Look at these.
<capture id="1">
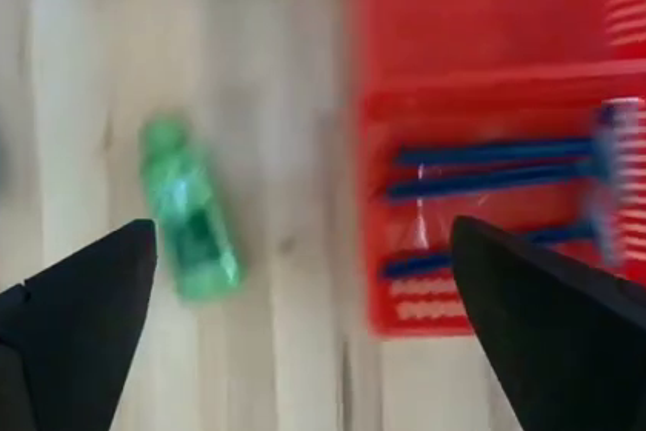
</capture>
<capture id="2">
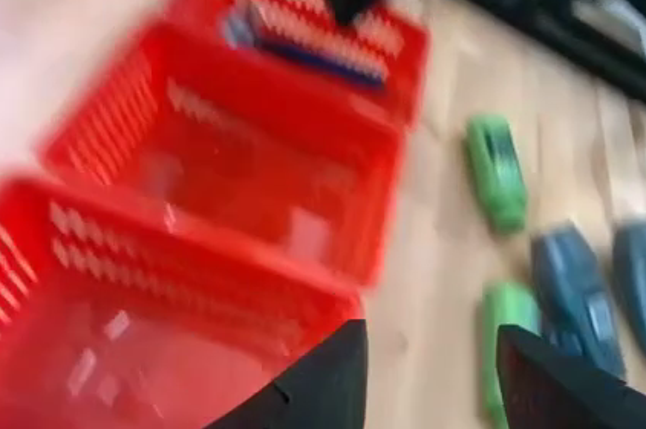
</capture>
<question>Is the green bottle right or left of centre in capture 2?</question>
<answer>Right</answer>
